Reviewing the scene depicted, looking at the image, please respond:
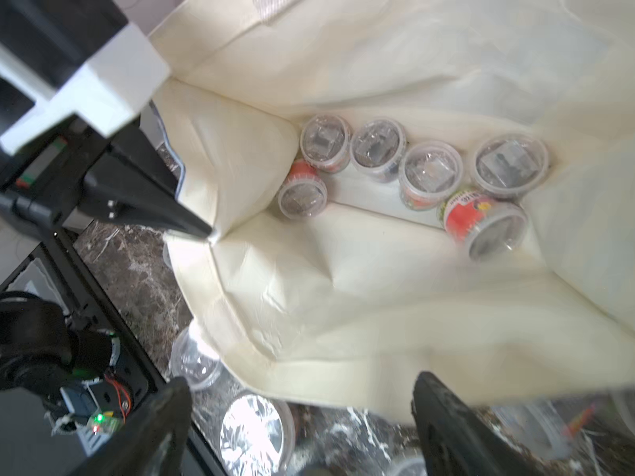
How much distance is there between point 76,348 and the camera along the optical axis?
32.9 cm

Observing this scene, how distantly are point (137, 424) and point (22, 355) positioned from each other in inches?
13.04

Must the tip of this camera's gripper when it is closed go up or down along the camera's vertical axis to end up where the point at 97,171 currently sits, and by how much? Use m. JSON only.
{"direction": "up", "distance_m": 0.085}

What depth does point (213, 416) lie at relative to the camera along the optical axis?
0.330 meters

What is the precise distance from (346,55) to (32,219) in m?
0.241

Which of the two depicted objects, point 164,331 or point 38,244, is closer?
point 164,331

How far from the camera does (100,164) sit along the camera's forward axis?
14.4 cm

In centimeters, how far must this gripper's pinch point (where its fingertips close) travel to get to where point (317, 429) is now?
26.0

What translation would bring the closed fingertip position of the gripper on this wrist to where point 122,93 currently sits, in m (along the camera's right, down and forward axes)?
(-0.068, -0.101, 0.000)

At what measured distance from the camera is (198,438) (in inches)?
12.78

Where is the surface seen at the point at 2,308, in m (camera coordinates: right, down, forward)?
(-0.350, 0.073, 0.273)

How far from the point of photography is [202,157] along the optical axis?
0.186 m

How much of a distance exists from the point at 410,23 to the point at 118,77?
211 mm

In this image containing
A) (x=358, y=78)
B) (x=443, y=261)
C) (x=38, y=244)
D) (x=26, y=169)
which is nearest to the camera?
(x=26, y=169)

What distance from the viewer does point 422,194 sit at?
1.018 ft

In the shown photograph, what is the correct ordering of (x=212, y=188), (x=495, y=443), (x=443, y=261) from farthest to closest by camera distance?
(x=443, y=261) > (x=212, y=188) > (x=495, y=443)

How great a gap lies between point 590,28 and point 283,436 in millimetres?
384

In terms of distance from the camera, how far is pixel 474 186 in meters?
0.315

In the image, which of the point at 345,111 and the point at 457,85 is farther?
the point at 345,111

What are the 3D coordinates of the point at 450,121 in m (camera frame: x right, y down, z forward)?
(0.152, -0.126, 0.318)

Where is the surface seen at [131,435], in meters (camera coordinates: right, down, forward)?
(-0.047, 0.046, 0.064)

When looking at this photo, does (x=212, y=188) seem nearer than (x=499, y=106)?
Yes

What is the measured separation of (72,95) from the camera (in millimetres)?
96

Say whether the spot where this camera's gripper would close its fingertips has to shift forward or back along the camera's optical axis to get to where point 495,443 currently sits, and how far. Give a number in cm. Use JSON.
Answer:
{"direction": "back", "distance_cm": 2.9}

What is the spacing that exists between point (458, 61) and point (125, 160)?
0.278 m

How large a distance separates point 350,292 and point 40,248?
0.622m

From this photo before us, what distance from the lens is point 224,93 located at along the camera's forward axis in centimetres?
21.9
